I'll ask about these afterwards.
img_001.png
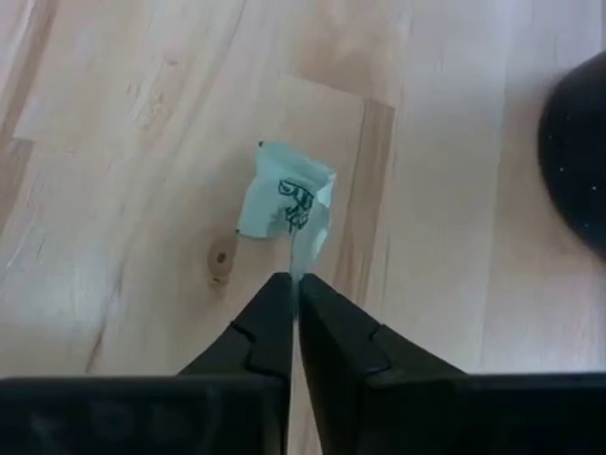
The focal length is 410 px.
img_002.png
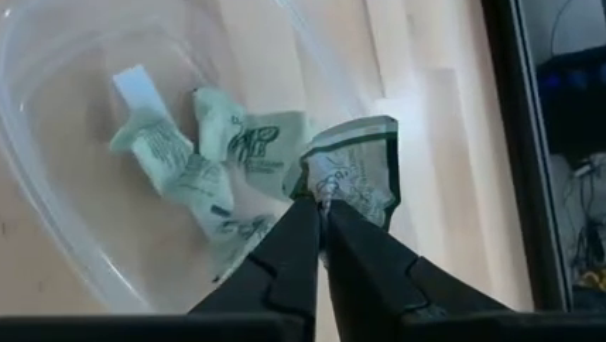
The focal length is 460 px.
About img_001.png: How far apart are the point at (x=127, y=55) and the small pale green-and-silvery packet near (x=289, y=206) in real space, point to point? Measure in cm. 7.0cm.
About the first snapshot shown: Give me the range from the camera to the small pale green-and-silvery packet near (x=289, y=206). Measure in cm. 12.1cm.
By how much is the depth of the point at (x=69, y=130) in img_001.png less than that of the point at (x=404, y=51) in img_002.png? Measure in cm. 14.2cm.
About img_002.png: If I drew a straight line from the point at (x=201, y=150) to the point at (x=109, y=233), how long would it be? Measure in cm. 4.0cm.
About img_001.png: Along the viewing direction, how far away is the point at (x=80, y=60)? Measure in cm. 12.0cm.
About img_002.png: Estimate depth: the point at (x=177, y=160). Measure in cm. 15.0cm.
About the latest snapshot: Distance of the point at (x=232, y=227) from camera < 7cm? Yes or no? No.
